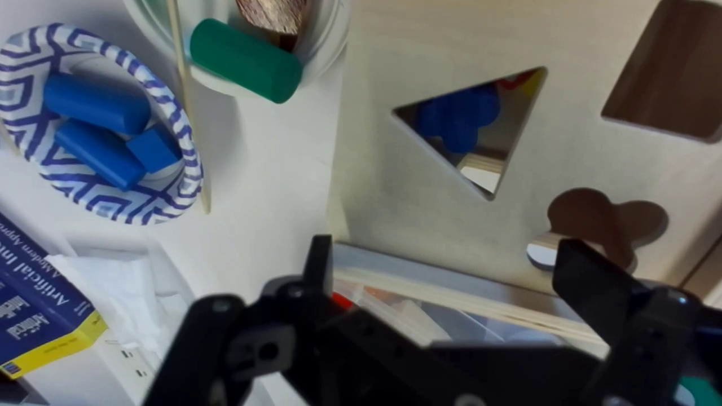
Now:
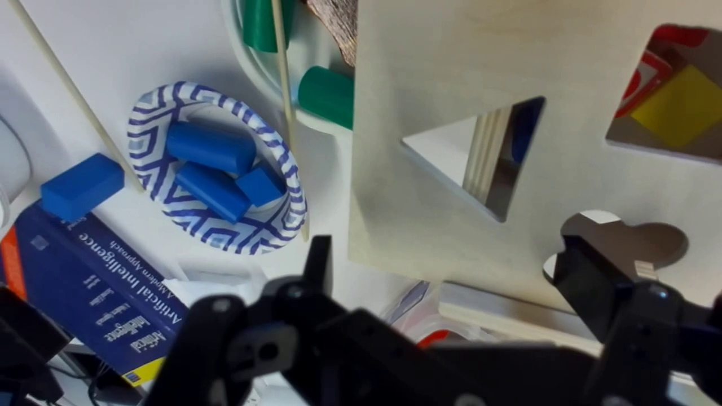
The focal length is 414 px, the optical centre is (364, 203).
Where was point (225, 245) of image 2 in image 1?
[114, 214]
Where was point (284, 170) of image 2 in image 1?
[176, 130]
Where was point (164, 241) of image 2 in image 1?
[48, 213]
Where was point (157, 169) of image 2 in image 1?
[33, 125]
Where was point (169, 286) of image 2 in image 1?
[54, 263]
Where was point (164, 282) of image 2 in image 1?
[48, 258]
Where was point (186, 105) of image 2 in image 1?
[67, 54]
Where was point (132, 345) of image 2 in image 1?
[9, 331]
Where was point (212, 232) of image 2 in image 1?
[99, 200]
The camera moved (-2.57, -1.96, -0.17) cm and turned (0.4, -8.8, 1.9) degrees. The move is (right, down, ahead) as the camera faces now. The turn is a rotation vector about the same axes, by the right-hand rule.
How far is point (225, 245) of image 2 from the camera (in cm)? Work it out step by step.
In image 1: (114, 214)
Lens distortion: small
Corrected for the turn = (114, 214) rotated by (-0.4, 8.8, -1.9) degrees = (194, 223)
Parallax in x = 194 - 225 = -31 px
Pixels from centre = 194 - 364 = -170 px
Depth = (focal length * move right - pixels from centre * move ahead) / parallax = (414 * (-2.57) - (-170) * (-0.17)) / (-31) = (-1063.98 - 28.9) / (-31) = -1092.88 / (-31) = 35.3 cm
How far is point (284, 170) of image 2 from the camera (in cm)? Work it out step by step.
In image 1: (176, 130)
Lens distortion: small
Corrected for the turn = (176, 130) rotated by (-0.4, 8.8, -1.9) degrees = (246, 142)
Parallax in x = 246 - 284 = -38 px
Pixels from centre = 246 - 364 = -118 px
Depth = (focal length * move right - pixels from centre * move ahead) / parallax = (414 * (-2.57) - (-118) * (-0.17)) / (-38) = (-1063.98 - 20.06) / (-38) = -1084.04 / (-38) = 28.5 cm
